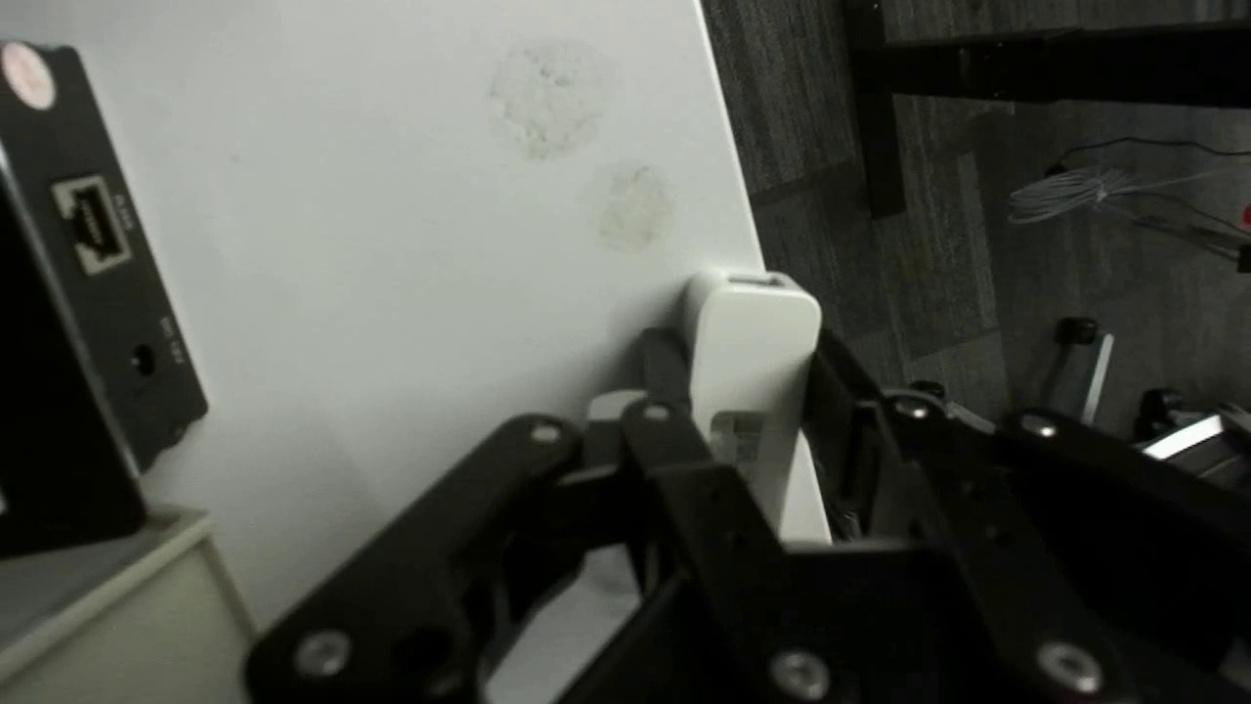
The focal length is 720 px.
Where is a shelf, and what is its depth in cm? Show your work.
Pixel: (390, 225)
Edge pixels: (170, 299), (729, 118)
Span in the image = √((729 − 170)² + (299 − 118)²) = 588 px
Actual span ≈ 13.2 cm
Depth = focal length × actual span ÷ span in the image = 720 × 13.2 ÷ 588 = 16.2 cm
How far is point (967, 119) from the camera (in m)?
1.552
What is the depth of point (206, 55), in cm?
15.0
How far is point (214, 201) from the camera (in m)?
0.158
